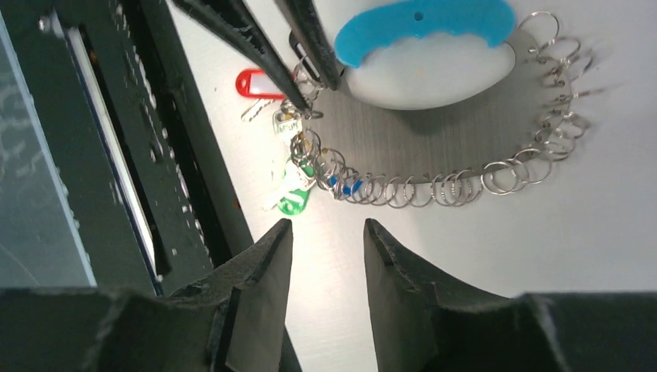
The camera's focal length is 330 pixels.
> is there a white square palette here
nope
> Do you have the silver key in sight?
yep
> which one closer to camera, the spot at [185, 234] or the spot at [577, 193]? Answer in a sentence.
Between the spot at [185, 234] and the spot at [577, 193], the one that comes first in depth is the spot at [577, 193].
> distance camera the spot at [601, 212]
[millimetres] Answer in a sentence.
In camera coordinates, the spot at [601, 212] has a depth of 210 millimeters.
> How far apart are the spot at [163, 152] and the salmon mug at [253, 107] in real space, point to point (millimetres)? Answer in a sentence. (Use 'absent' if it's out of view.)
absent
